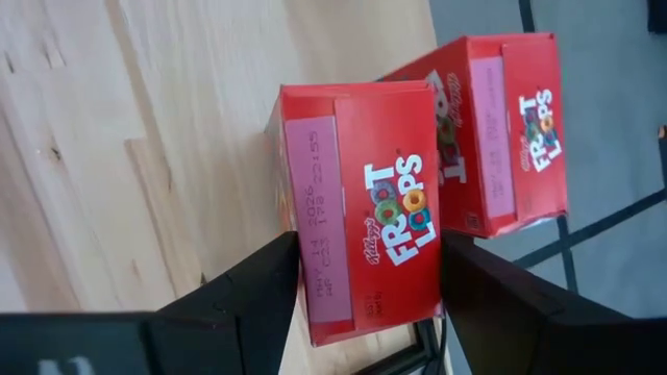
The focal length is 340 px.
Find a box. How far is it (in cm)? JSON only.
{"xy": [492, 74], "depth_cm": 11.4}
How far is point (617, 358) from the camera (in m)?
0.045
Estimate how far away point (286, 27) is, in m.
0.209
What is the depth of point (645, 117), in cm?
200.5
